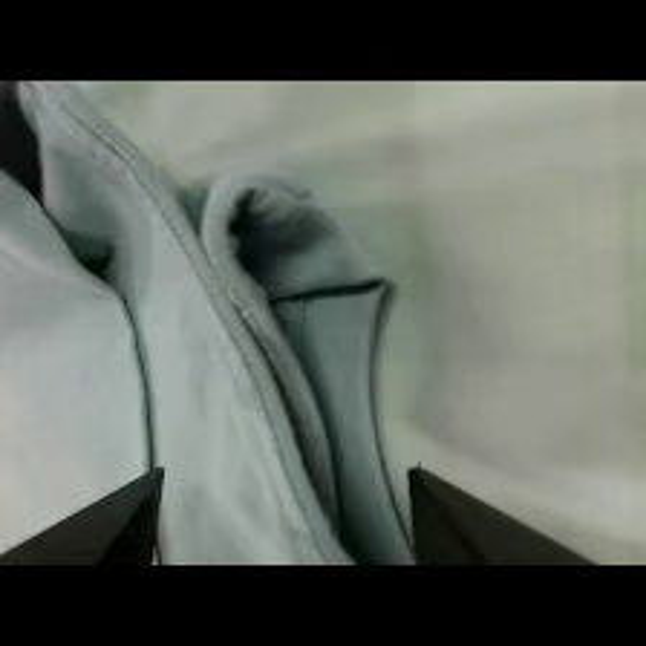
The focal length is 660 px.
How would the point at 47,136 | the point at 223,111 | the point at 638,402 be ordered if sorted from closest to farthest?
the point at 638,402
the point at 223,111
the point at 47,136

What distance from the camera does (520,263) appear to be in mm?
138

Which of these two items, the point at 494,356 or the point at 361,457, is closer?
the point at 494,356

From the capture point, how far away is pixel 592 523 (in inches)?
5.87

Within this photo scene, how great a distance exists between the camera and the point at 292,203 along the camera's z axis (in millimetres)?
170

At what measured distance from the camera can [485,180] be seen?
13.6cm

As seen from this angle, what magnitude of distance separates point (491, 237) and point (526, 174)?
0.01 metres

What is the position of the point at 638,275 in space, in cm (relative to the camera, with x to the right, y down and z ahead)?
(6.8, -1.6, 12.5)

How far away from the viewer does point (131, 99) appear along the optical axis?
7.59 inches

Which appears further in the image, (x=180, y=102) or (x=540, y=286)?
(x=180, y=102)

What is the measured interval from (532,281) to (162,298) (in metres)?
0.12

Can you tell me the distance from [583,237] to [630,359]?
2.6 cm

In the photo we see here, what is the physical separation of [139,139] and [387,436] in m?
0.11

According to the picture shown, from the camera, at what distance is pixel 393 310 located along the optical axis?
0.16 m

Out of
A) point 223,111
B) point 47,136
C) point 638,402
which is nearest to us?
point 638,402

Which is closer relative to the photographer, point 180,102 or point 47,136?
point 180,102

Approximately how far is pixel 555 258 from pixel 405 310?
0.124 ft

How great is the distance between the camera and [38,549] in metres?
0.14

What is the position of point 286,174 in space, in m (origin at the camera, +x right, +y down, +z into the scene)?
(0.002, -0.047, 0.168)

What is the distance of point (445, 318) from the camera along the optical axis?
153 millimetres

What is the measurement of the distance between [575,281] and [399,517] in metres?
0.09

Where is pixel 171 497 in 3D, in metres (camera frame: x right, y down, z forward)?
(-0.041, 0.053, 0.252)

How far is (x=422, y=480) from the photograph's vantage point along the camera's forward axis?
181 mm
